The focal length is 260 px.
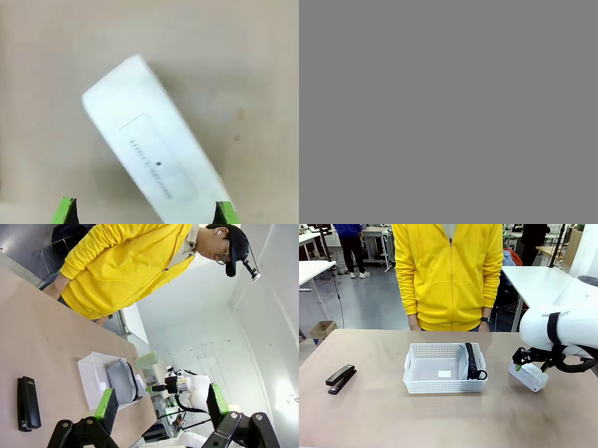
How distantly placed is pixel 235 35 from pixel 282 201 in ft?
0.558

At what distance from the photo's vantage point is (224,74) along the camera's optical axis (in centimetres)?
22.1

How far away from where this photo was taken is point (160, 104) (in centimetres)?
15.6

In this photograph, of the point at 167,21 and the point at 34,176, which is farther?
the point at 34,176

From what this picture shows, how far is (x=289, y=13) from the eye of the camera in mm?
211

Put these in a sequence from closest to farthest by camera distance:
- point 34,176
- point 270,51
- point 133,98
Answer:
point 133,98 → point 270,51 → point 34,176

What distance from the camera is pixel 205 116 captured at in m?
0.226

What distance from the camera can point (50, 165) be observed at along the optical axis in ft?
0.779

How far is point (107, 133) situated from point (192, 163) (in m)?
0.057

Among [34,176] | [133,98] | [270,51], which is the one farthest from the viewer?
[34,176]

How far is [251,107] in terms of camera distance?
22.3cm

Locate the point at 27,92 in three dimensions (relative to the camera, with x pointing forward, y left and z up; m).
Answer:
(0.230, 0.117, 0.020)

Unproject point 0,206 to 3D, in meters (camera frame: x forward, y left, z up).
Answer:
(0.247, 0.169, -0.107)

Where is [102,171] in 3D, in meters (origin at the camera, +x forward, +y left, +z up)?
(0.236, 0.043, -0.056)

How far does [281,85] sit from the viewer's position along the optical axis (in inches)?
8.63

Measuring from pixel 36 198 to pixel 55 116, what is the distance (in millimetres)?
94

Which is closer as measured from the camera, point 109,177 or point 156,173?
point 156,173

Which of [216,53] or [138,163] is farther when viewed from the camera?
[216,53]

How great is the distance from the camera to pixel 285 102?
22.1cm

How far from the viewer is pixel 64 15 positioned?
0.220 metres

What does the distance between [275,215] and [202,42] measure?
18.9 cm

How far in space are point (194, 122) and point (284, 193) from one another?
4.84 inches

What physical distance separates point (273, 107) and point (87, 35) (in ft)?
0.596
